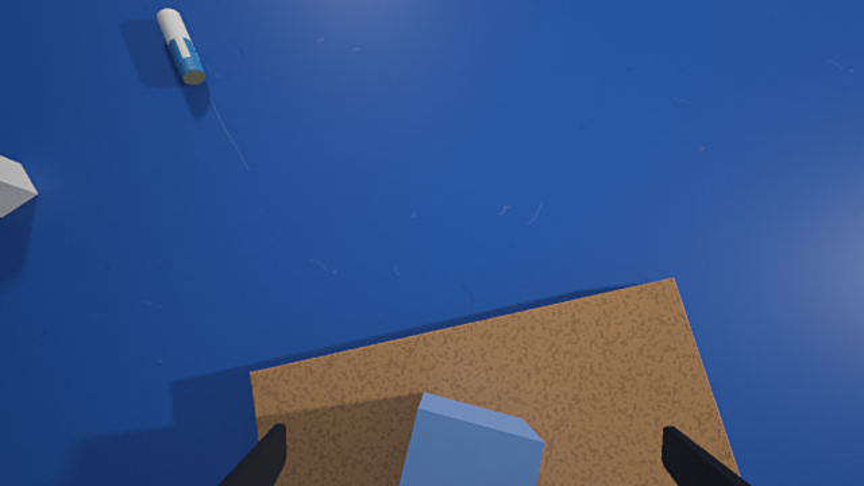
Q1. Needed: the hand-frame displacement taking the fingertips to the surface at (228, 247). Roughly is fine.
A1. The fingertips need to go 14 centimeters left, 4 centimeters up and 15 centimeters forward.

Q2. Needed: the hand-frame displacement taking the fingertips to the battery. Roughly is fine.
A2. The fingertips need to go 17 centimeters left, 16 centimeters up and 18 centimeters forward.

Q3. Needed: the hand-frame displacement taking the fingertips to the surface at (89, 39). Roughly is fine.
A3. The fingertips need to go 25 centimeters left, 17 centimeters up and 20 centimeters forward.

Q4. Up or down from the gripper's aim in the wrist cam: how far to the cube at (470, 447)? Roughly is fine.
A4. Go 3 centimeters down.

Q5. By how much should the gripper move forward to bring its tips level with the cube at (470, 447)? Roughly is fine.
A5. 5 centimeters more.

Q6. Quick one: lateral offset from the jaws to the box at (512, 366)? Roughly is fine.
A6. Roughly 3 centimeters right for the box at (512, 366).

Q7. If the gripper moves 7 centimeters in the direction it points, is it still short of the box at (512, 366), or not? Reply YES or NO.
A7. YES

